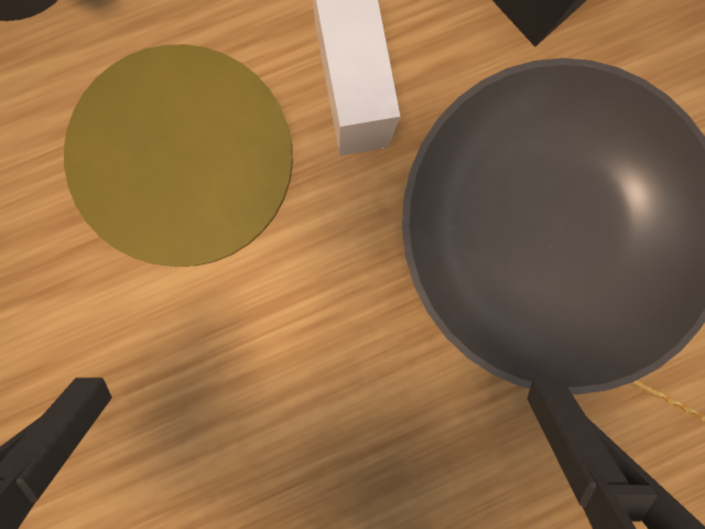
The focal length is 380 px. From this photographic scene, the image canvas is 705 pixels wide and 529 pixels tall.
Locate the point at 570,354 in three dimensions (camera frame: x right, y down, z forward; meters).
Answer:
(0.096, 0.040, 0.165)

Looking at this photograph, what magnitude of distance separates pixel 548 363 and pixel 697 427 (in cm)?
9.3

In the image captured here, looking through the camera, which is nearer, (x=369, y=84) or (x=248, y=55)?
(x=369, y=84)

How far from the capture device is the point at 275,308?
0.18m

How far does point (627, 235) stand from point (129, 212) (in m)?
0.23

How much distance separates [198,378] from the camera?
0.573 feet

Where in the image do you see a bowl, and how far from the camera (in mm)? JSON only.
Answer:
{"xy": [561, 225], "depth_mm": 179}

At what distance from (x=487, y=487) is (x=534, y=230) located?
4.87 inches

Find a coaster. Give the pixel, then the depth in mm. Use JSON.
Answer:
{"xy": [177, 155], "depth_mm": 174}

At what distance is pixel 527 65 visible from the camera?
0.16 metres

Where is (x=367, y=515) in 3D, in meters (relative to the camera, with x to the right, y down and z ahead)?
(0.007, 0.117, 0.176)

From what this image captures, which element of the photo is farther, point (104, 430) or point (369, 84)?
point (104, 430)

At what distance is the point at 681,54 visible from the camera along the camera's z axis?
18.8cm

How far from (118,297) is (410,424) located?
0.488 feet

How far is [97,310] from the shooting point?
0.571 feet

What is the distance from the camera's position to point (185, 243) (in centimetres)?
17.2

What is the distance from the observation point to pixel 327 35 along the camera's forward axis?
0.479 feet

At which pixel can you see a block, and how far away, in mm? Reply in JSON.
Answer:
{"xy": [357, 74], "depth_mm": 146}

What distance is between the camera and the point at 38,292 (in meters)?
0.17
